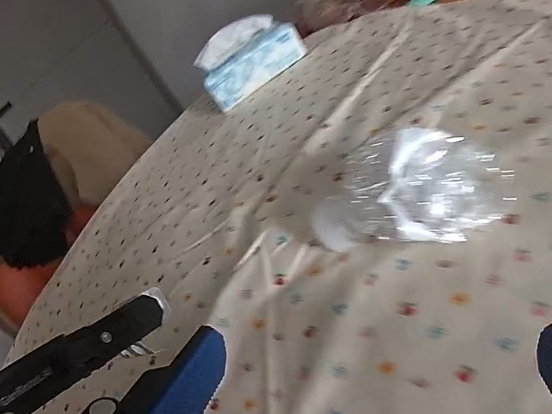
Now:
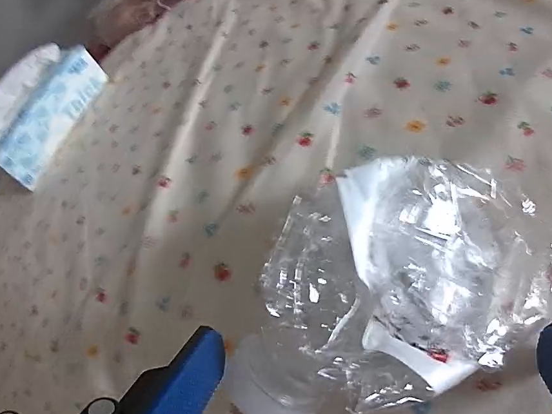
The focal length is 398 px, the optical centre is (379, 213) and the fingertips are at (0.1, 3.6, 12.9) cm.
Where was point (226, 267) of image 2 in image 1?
[341, 175]
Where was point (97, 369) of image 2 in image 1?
[239, 213]
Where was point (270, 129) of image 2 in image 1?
[399, 111]
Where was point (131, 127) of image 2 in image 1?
[314, 91]
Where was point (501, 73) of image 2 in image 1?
[547, 107]
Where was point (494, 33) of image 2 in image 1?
out of view
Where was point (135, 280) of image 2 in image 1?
[285, 174]
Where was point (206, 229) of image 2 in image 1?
[339, 155]
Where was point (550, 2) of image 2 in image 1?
out of view
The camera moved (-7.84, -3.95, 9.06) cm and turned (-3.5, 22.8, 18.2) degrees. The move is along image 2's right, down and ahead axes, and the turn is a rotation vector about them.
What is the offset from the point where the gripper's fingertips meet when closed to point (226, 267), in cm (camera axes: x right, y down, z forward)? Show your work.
Same point in image 1: (341, 175)
Lens distortion: small
Without the rotation = (341, 175) rotated by (3.5, -22.8, -18.2) degrees = (151, 187)
Disparity in y = 187 - 267 = -80 px
Pixels from centre = 187 - 213 = -26 px
Depth = (focal length * move down - pixels from centre * move ahead) / disparity = (398 * (-3.95) - (-26) * 9.06) / (-80) = (-1572.1 - (-235.56)) / (-80) = -1336.54 / (-80) = 16.7 cm
Right of the camera ≈ -6.8 cm
Down from the camera ≈ 2.4 cm
Offset = (right, down, depth) - fingertips = (-6.8, 2.4, 16.7) - (0.1, 3.6, 12.9) = (-6.9, -1.2, 3.8) cm
Between the fingers? no
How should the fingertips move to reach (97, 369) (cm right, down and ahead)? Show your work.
Same point in image 1: (239, 213)
Lens distortion: too large to triangulate
Depth by eye ≈ 14.9 cm
Right of the camera ≈ -14.0 cm
Down from the camera ≈ 7.8 cm
Offset = (right, down, depth) - fingertips = (-14.0, 7.8, 14.9) - (0.1, 3.6, 12.9) = (-14.1, 4.2, 2.0) cm
Between the fingers? no
